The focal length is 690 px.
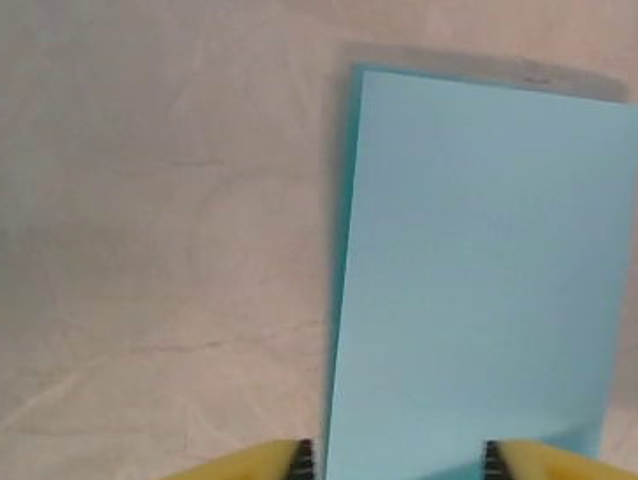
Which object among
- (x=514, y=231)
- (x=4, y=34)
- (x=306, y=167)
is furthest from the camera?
(x=514, y=231)

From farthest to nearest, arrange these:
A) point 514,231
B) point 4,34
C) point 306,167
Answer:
point 514,231
point 306,167
point 4,34

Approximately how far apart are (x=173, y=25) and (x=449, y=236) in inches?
3.09

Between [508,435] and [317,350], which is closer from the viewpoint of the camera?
[317,350]

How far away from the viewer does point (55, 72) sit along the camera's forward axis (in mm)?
115

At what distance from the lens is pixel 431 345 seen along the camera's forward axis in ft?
0.540

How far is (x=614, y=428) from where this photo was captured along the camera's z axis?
0.209m

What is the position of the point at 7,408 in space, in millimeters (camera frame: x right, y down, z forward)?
(-51, 27, 119)

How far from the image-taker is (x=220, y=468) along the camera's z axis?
0.269 ft

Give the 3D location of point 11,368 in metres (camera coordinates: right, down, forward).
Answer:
(-0.050, 0.021, 0.119)

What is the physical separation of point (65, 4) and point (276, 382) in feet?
0.264

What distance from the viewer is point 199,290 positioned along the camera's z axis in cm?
13.3

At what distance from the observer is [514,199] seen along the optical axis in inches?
6.77

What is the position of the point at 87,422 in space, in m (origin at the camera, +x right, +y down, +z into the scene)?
(-0.040, 0.032, 0.126)

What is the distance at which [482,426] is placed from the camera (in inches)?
7.00

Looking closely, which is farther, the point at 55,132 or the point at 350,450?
the point at 350,450

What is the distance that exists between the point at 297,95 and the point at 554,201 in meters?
0.082

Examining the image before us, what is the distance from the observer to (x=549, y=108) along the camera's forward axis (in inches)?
6.84

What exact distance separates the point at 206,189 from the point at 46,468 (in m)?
0.055

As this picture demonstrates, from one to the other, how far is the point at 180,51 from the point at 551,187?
0.104m

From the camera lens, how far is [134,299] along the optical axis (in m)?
0.127

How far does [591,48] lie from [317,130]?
0.089m

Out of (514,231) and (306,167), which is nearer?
(306,167)
